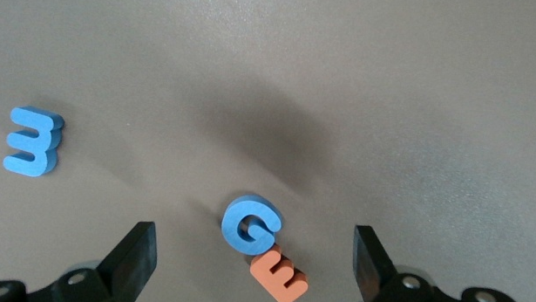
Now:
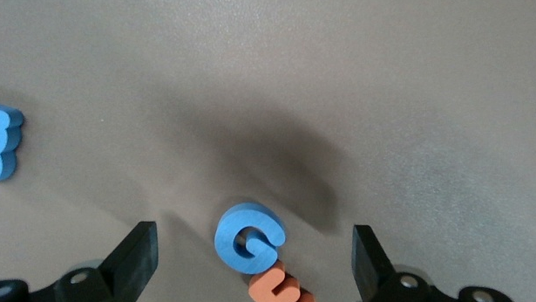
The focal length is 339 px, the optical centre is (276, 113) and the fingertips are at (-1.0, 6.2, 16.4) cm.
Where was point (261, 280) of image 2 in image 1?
[260, 260]
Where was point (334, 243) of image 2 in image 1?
[323, 230]
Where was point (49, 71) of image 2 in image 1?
[85, 81]
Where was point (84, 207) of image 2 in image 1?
[112, 196]
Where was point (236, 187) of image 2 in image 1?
[240, 181]
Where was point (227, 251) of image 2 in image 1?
[232, 236]
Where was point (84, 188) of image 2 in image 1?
[113, 180]
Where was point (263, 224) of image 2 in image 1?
[263, 213]
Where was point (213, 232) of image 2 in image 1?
[221, 219]
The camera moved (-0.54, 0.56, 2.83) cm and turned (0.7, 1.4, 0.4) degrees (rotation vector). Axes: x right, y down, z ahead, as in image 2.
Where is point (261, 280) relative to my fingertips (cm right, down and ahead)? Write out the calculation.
Match in image 1: (260, 260)
Lens distortion: small
With the camera's turn undone = (260, 260) rotated by (-0.7, -1.4, -0.4) degrees = (253, 265)
Disparity in y = 265 - 280 = -15 px
Pixels from centre = 265 - 113 = 152 px
Depth = (focal length · move down - pixels from centre · move ahead) / disparity = (339 · 0.56 - 152 · 2.83) / (-15) = (189.84 - 430.16) / (-15) = -240.32 / (-15) = 16.0 cm
Right of the camera = (x - centre x) · depth / focal length = (261 - 276) · 16.0 / 339 = -0.7 cm
Down from the camera = (y - centre y) · depth / focal length = (280 - 113) · 16.0 / 339 = 7.9 cm
Offset = (right, down, depth) - fingertips = (-0.7, 7.9, 16.0) - (-1.0, 6.2, 16.4) = (0.3, 1.7, -0.4) cm
Between the fingers? maybe
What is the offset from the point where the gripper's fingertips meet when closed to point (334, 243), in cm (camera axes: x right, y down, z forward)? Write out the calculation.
Match in image 1: (323, 230)
Lens distortion: small
With the camera's turn undone = (323, 230) rotated by (-0.7, -1.4, -0.4) degrees = (316, 234)
Disparity in x = 316 - 334 = -18 px
Pixels from centre = 316 - 276 = 40 px
Depth = (focal length · move right - pixels from centre · move ahead) / disparity = (339 · (-0.54) - 40 · 2.83) / (-18) = (-183.06 - 113.2) / (-18) = -296.26 / (-18) = 16.5 cm
Right of the camera = (x - centre x) · depth / focal length = (334 - 276) · 16.5 / 339 = 2.8 cm
Down from the camera = (y - centre y) · depth / focal length = (243 - 113) · 16.5 / 339 = 6.3 cm
Offset = (right, down, depth) - fingertips = (2.8, 6.3, 16.5) - (-1.0, 6.2, 16.4) = (3.8, 0.1, 0.1) cm
Between the fingers? maybe
